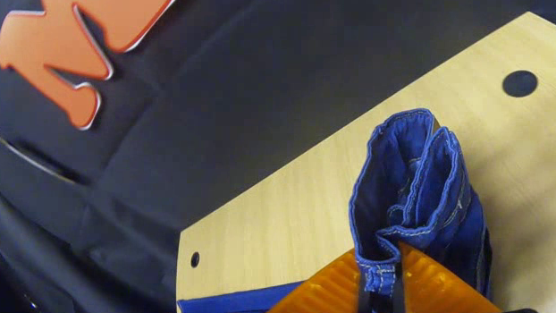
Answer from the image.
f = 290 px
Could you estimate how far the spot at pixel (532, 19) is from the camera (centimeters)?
28.0 centimeters

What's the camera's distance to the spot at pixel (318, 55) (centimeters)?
36.7 centimeters

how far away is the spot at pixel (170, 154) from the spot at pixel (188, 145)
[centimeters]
5.1 centimeters

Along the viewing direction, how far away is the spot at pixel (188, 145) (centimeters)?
51.0 centimeters

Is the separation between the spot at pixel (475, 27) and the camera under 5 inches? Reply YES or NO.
NO

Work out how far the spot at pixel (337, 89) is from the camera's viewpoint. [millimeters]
427 millimeters

